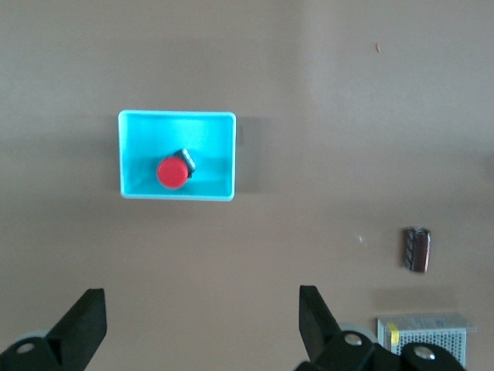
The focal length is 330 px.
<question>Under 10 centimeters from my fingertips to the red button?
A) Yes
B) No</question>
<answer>B) No</answer>
